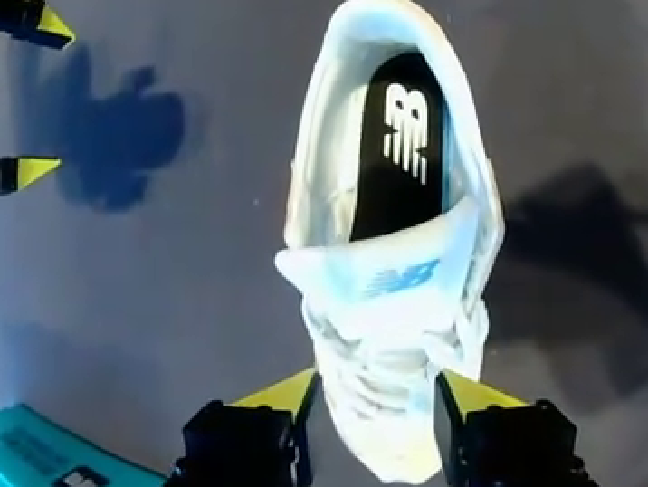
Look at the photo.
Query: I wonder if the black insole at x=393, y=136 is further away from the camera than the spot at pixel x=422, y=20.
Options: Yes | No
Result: Yes
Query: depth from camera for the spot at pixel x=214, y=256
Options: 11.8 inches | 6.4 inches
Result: 11.8 inches
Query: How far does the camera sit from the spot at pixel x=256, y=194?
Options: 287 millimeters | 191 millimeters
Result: 287 millimeters
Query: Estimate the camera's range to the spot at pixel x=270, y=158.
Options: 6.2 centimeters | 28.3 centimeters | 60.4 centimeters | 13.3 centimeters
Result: 28.3 centimeters
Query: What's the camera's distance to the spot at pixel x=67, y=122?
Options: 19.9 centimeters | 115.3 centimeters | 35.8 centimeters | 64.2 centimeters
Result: 35.8 centimeters
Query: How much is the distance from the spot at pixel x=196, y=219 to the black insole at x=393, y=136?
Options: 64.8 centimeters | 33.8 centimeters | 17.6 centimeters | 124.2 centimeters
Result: 17.6 centimeters
